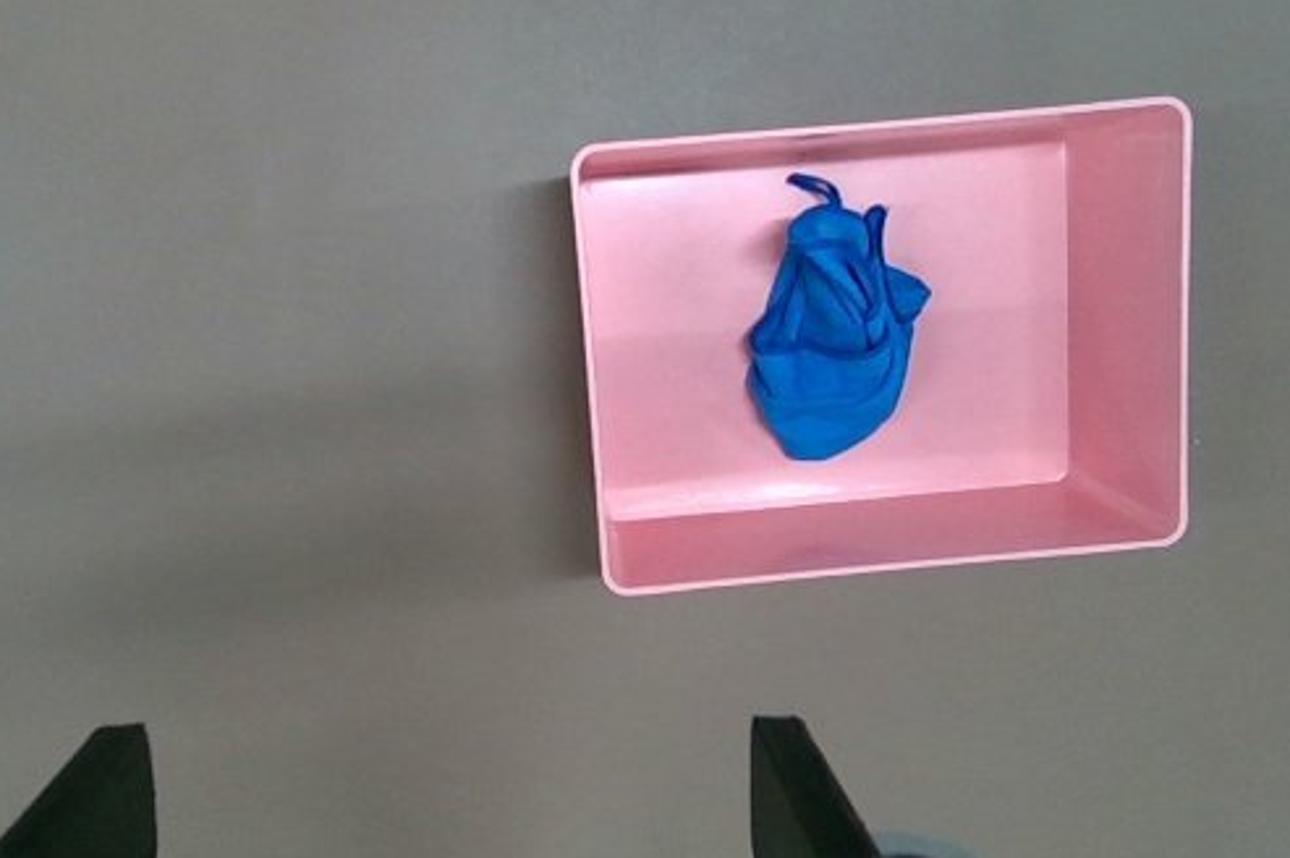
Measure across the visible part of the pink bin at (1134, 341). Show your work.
True size ≈ 33.4 cm
Edges: (587, 372), (1187, 322)
Size in pixels = √((1187 − 587)² + (372 − 322)²) = 602 px
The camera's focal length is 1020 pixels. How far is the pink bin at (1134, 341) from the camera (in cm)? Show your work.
Depth = focal length × true size / size in pixels = 1020 × 33.4 / 602 = 56.6 cm
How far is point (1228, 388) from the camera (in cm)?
63.9
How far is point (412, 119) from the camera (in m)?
0.609
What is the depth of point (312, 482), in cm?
64.3
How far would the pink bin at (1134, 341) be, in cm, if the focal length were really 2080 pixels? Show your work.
Depth = focal length × true size / size in pixels = 2080 × 33.4 / 602 = 115.4 cm
